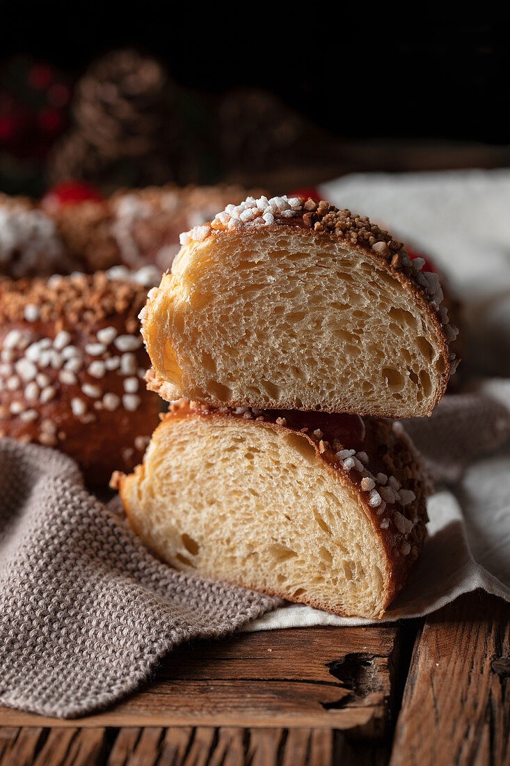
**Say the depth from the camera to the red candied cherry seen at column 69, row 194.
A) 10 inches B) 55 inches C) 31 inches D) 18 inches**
D

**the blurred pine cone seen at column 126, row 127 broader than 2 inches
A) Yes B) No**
A

